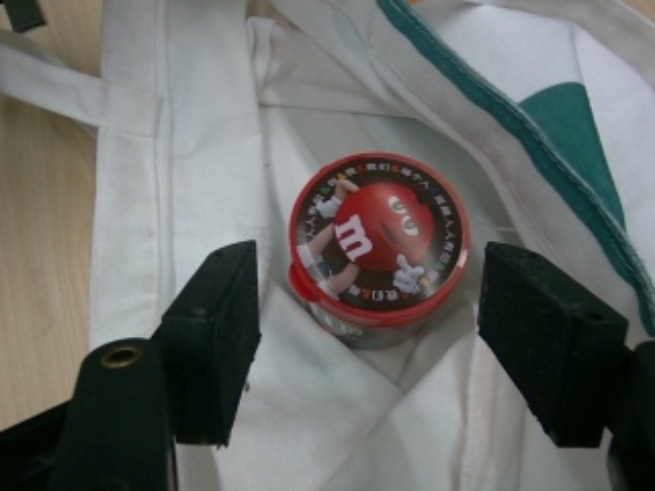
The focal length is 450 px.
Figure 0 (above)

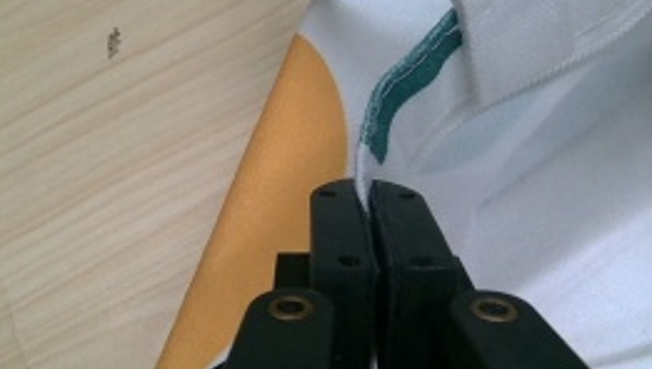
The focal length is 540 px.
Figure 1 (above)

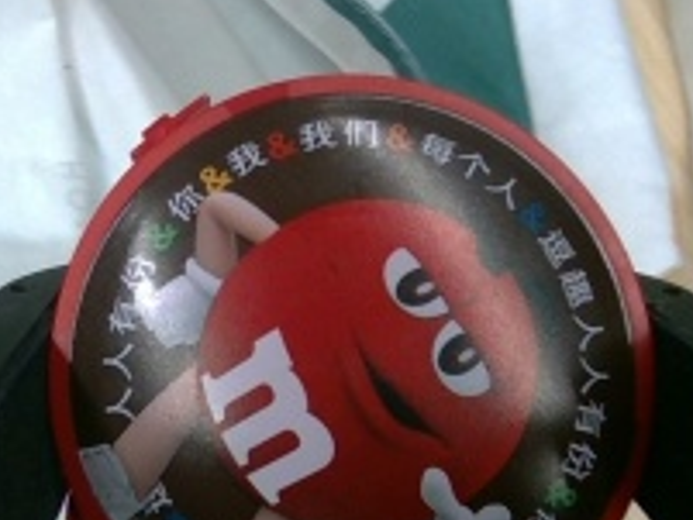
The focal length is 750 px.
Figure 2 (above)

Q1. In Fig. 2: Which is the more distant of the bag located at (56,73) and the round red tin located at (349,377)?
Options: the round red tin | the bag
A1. the bag

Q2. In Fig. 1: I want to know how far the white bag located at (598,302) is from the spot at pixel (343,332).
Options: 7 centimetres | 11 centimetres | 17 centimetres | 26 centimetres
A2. 11 centimetres

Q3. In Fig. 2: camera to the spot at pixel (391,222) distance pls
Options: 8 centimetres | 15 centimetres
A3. 8 centimetres

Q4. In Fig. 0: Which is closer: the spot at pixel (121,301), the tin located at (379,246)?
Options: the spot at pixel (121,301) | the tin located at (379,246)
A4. the tin located at (379,246)

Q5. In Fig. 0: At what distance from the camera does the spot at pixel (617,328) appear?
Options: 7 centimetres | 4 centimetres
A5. 7 centimetres

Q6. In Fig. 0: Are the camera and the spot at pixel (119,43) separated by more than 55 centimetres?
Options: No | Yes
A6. No

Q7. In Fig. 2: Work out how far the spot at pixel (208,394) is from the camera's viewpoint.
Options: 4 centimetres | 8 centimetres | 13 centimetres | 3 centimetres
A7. 8 centimetres

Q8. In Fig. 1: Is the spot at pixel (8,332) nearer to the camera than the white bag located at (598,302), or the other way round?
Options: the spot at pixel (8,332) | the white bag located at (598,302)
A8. the white bag located at (598,302)

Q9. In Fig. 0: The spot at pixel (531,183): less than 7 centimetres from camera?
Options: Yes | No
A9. No

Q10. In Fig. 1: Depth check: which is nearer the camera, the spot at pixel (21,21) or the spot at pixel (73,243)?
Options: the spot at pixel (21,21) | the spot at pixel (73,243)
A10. the spot at pixel (73,243)

